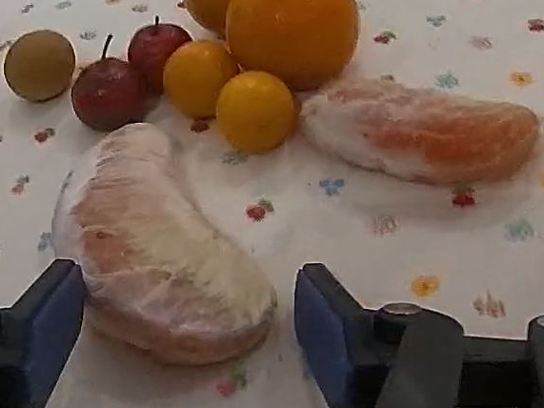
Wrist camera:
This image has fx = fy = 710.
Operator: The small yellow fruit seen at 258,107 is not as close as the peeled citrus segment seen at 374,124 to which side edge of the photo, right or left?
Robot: right
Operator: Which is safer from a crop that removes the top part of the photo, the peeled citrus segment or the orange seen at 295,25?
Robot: the peeled citrus segment
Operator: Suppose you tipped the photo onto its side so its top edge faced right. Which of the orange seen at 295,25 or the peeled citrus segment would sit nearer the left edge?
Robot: the peeled citrus segment
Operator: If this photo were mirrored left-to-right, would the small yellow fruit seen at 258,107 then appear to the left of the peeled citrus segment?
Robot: no
